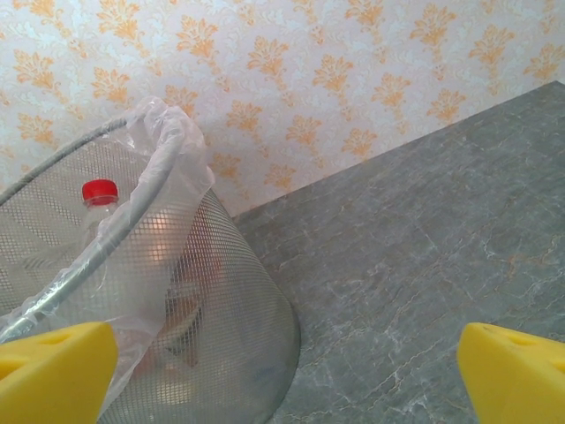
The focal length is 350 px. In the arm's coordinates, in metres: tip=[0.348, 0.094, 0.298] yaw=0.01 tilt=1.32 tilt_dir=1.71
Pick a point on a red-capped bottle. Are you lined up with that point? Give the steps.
Red-capped bottle: at (100, 200)
Where the gripper would land if lowered vertically: below the image
Error right in the image: about -0.229 m
Error up in the image: about 0.216 m
Image right, in the arm's axes = (cos(yaw), sin(yaw)) = (cos(0.01), sin(0.01)) = (1.000, 0.010)
Image up, in the arm's axes = (-sin(yaw), cos(yaw)) = (-0.010, 1.000)
Move = error right * image right + error up * image up = -0.229 * (1.000, 0.010) + 0.216 * (-0.010, 1.000) = (-0.231, 0.214) m
Goal = tip + move = (0.348, 0.094) + (-0.231, 0.214) = (0.117, 0.308) m
Distance to move = sqrt((-0.231)^2 + 0.214^2) = 0.315 m
Lined up (within 0.02 m)? 0.315 >= 0.02, so no
